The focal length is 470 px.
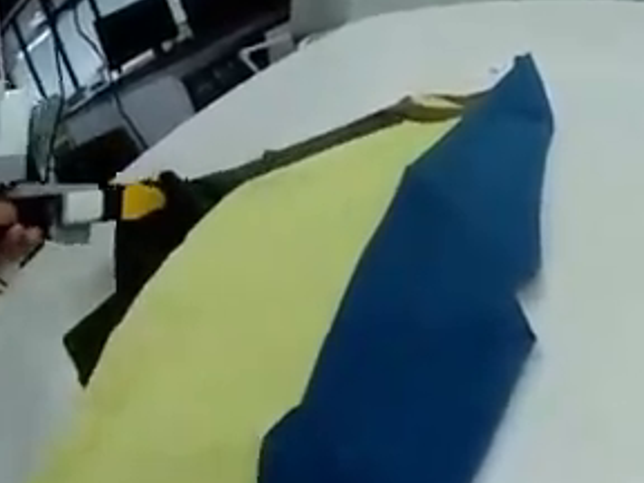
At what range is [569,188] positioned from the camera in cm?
27.8

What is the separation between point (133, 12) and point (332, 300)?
2923 millimetres

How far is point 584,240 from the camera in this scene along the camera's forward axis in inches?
9.14

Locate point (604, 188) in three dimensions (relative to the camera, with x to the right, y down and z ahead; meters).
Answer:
(0.180, -0.040, 0.267)

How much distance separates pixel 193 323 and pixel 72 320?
15.2cm

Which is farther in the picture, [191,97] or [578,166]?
[191,97]

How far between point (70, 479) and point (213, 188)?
0.27 meters

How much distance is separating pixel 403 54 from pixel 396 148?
415 millimetres

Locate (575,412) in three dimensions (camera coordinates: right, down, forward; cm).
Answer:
(9.6, 6.4, 15.3)

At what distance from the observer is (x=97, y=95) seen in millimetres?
2407

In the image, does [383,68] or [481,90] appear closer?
[481,90]

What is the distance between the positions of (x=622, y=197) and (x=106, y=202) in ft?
1.17

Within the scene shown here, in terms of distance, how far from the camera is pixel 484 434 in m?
0.15

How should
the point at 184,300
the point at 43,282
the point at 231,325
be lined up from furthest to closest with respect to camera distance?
1. the point at 43,282
2. the point at 184,300
3. the point at 231,325

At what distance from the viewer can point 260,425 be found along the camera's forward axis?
19.5 cm

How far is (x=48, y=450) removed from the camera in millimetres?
233

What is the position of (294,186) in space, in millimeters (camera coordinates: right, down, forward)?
(-23, -43, 372)

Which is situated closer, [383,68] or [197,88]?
[383,68]

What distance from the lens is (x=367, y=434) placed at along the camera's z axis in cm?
15.9

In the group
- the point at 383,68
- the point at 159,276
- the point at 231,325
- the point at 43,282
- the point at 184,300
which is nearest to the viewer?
the point at 231,325

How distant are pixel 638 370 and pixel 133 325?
0.962ft

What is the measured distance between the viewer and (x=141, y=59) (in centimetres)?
261.4

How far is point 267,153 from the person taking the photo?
45.6cm
